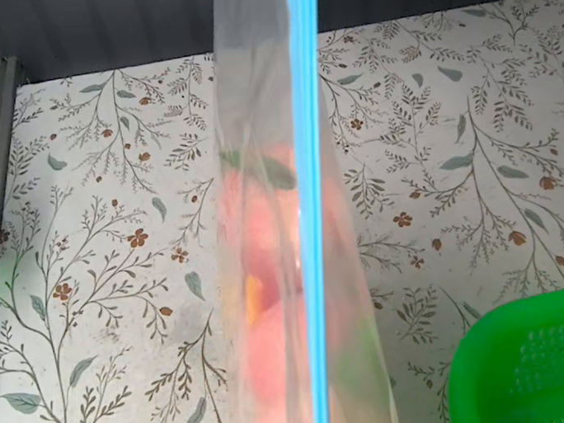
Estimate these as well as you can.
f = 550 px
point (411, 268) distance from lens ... 0.48 meters
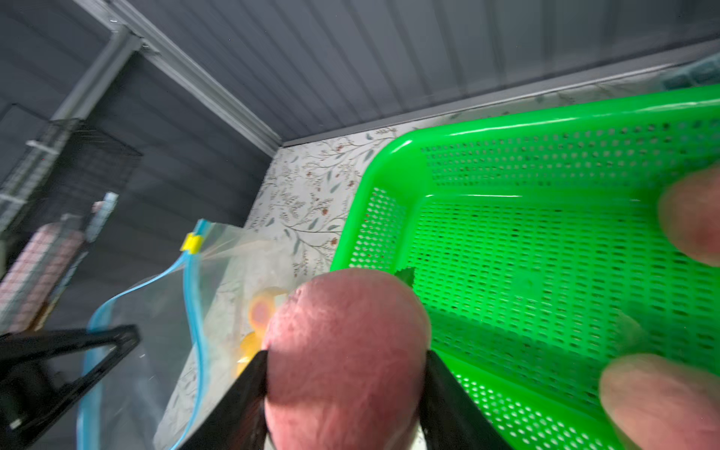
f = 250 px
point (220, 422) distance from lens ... 0.06 meters
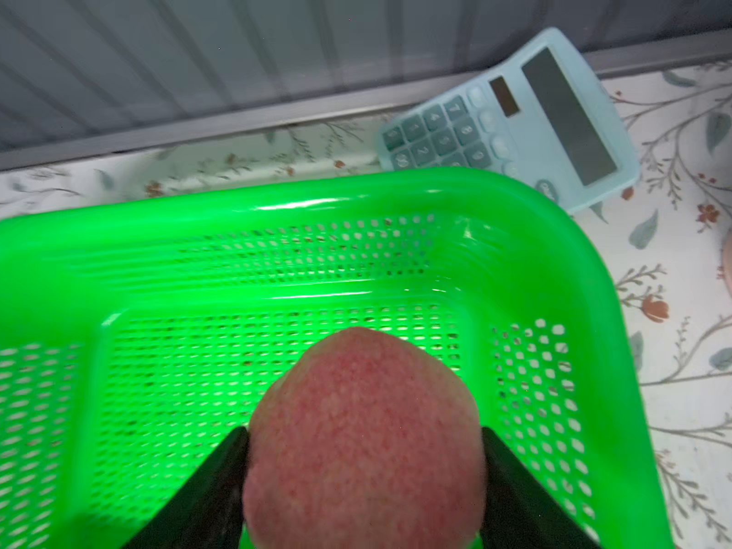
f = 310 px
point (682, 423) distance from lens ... 0.19 meters
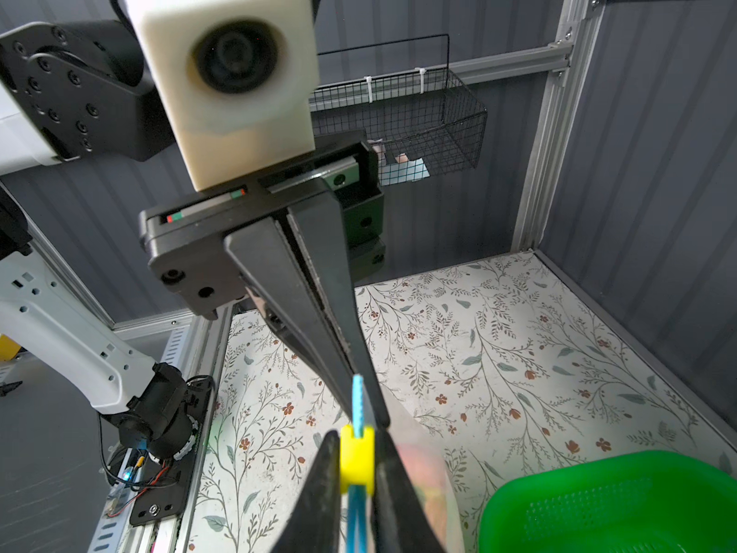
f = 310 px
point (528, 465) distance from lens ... 0.42 meters
